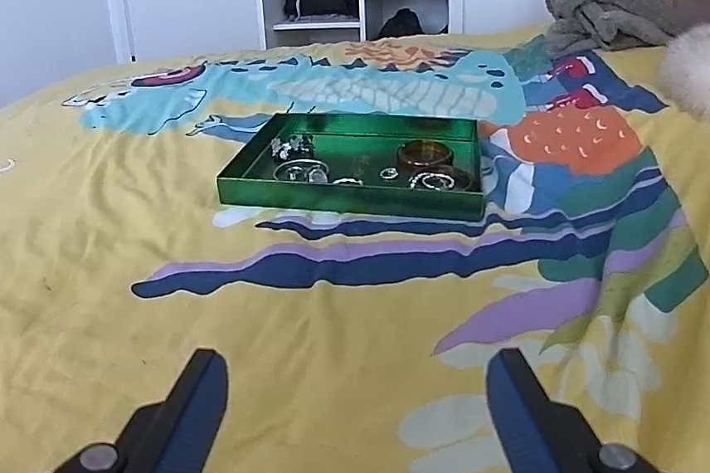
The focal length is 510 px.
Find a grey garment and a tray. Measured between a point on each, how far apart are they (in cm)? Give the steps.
Grey garment: at (593, 15), depth ~ 88.1 cm
Tray: at (357, 146), depth ~ 71.3 cm
Gap in the image plane ~ 56.1 cm
Depth gap = 88.1 - 71.3 = 16.8 cm
Total distance = sqrt(gap in the image plane**2 + depth gap**2) = sqrt(56.1**2 + 16.8**2) = 58.6 cm
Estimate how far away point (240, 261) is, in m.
0.485
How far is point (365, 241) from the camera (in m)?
0.507
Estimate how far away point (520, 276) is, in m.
0.440
